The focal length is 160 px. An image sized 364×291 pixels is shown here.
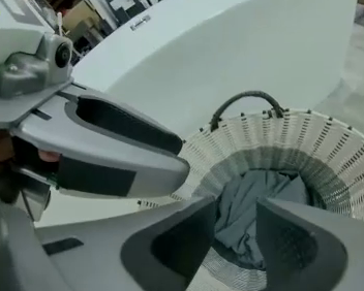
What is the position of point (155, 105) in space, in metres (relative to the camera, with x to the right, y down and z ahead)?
(-0.049, -0.070, 0.287)

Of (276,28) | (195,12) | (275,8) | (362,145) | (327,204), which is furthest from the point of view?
(195,12)

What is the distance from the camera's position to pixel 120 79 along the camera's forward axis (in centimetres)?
23.3

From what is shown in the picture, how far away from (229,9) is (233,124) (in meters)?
0.210

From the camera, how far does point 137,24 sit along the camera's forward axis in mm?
667

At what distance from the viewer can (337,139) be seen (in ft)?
0.607

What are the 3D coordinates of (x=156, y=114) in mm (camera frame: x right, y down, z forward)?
(-49, -58, 300)

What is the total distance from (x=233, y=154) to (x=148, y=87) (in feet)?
0.822

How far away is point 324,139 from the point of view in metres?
0.211

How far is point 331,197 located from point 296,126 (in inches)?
8.73

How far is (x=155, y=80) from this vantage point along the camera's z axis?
0.828 feet

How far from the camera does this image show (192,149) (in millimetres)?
336

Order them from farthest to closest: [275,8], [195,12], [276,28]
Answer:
[195,12]
[276,28]
[275,8]

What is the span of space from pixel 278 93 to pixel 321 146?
22.3cm

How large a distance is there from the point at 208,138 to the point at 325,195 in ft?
1.100

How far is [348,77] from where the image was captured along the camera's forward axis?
0.444m

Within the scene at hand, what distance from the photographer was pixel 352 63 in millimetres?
447

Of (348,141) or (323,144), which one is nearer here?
(348,141)

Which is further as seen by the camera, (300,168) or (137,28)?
(137,28)

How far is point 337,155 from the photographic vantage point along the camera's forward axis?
20.2 centimetres

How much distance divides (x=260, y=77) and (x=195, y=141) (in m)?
0.217

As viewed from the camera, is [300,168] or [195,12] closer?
[300,168]

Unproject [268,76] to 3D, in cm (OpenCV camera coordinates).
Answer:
(20.5, -17.3, 31.8)
